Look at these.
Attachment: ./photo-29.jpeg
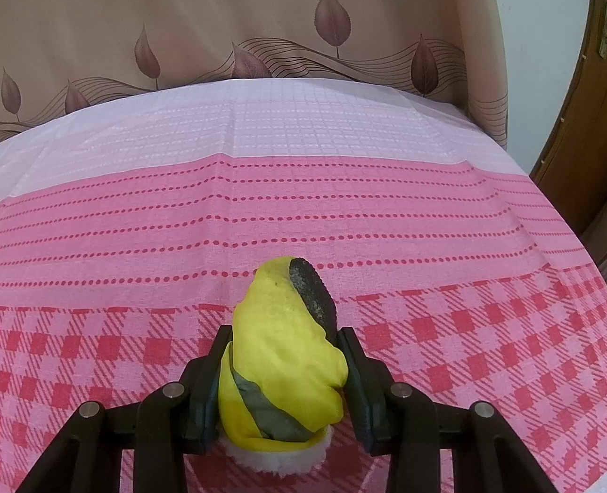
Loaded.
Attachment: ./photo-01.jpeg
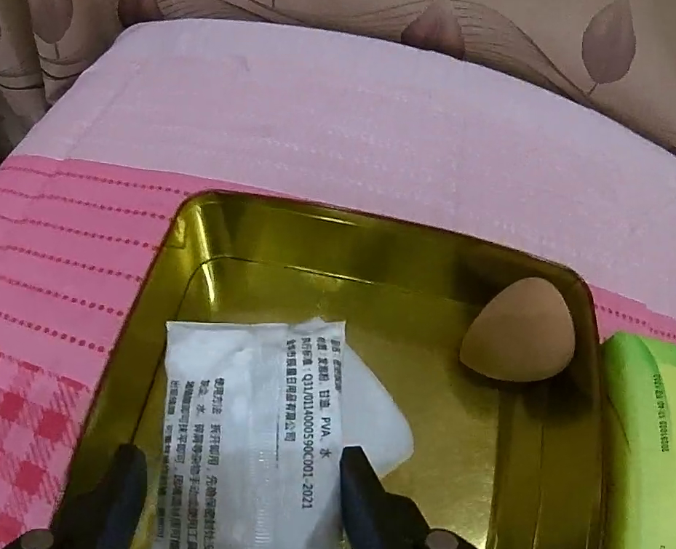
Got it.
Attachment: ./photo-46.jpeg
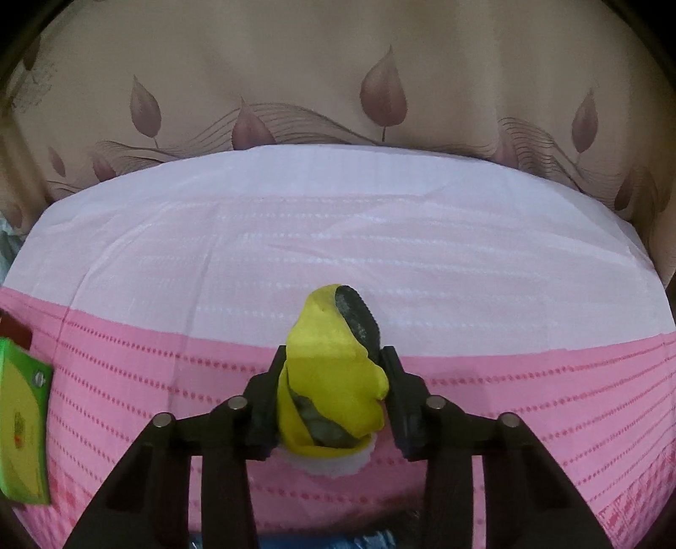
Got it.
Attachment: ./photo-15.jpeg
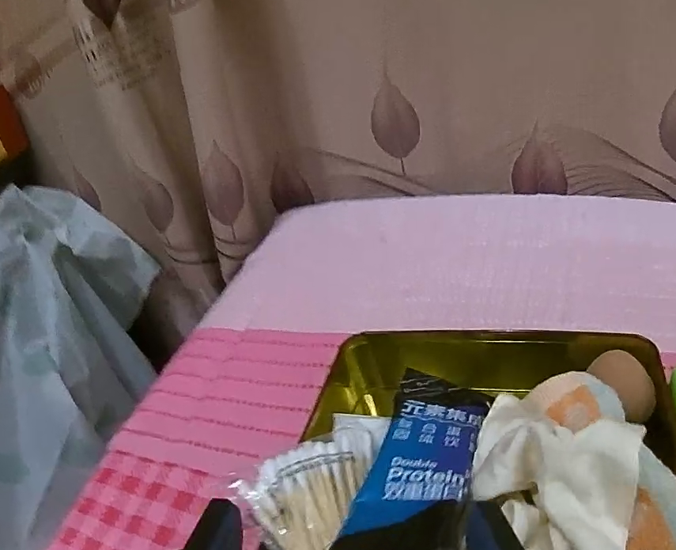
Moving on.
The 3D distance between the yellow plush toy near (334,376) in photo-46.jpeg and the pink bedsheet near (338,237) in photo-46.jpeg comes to 5 inches.
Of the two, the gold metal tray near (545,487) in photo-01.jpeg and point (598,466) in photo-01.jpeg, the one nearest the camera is point (598,466) in photo-01.jpeg.
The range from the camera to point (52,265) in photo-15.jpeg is 25 inches.
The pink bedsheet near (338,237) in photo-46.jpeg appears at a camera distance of 7 inches.
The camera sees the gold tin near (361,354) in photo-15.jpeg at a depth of 11 inches.
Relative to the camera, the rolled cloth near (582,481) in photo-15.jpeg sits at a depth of 5 inches.
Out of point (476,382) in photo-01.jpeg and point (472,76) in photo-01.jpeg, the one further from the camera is point (472,76) in photo-01.jpeg.
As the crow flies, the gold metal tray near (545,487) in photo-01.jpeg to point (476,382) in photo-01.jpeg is 2 inches.
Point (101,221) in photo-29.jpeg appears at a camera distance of 7 inches.
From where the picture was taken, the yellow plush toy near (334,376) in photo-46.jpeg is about 3 inches away.
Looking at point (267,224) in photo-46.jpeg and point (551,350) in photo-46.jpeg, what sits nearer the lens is point (551,350) in photo-46.jpeg.
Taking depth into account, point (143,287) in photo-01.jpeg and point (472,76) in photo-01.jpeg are 12 inches apart.
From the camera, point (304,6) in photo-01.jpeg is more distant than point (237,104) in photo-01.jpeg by 3 inches.
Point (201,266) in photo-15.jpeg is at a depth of 23 inches.
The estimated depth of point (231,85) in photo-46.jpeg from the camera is 7 inches.
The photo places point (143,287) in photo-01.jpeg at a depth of 6 inches.
